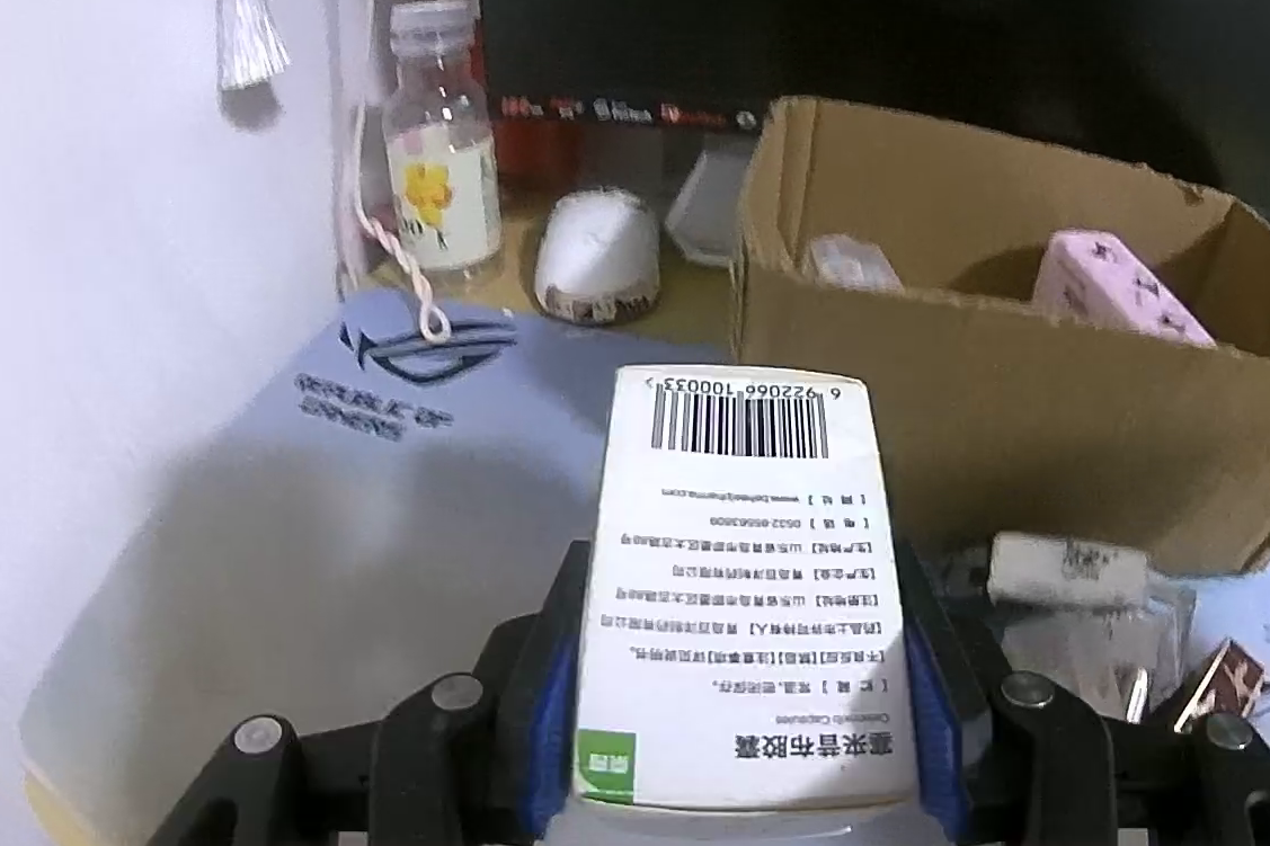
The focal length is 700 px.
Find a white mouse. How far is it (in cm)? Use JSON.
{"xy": [596, 260], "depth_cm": 32.3}
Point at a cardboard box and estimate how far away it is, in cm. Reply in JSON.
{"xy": [1022, 418], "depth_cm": 17.7}
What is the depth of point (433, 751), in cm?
6.3
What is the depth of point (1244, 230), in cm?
26.6
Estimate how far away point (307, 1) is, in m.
0.280
